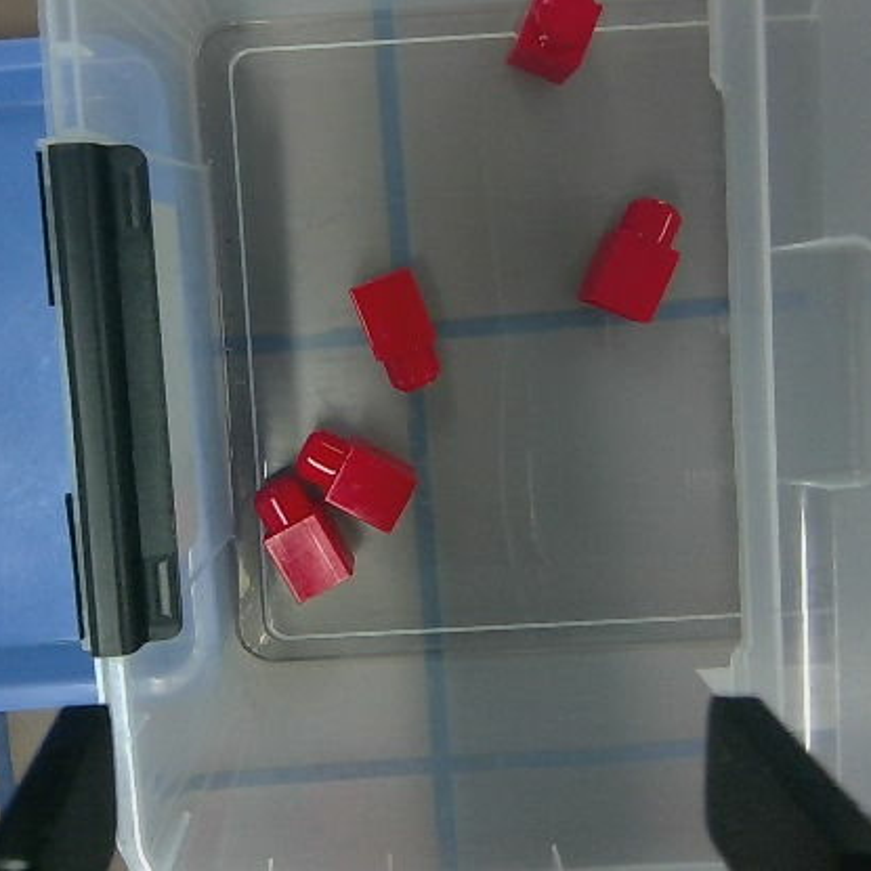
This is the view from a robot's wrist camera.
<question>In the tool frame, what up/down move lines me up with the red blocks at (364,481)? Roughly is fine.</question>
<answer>For the arm to point straight at the red blocks at (364,481), its up/down shift in gripper coordinates is 3 cm down.</answer>
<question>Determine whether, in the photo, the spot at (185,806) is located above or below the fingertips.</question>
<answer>In the photo, the spot at (185,806) is below the fingertips.</answer>
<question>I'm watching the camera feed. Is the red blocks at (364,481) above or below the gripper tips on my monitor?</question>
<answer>The red blocks at (364,481) appears above the gripper tips in the image.</answer>
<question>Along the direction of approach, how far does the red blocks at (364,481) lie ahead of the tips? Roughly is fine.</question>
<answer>In the gripper's forward direction, the gap from the tips to the red blocks at (364,481) measures 31 cm.</answer>
